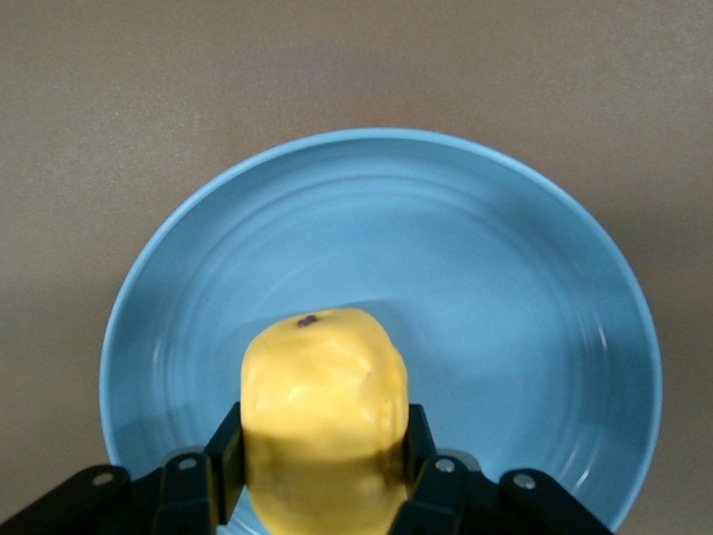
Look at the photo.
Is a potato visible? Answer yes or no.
Yes.
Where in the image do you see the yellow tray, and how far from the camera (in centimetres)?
Yellow tray not found.
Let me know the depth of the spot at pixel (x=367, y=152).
Around 14.3cm.
